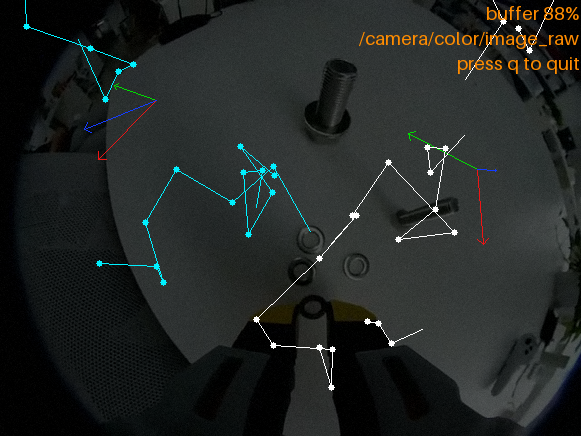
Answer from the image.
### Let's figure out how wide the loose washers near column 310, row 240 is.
19 mm

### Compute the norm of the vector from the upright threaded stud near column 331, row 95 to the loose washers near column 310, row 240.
96 mm

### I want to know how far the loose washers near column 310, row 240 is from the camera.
132 mm

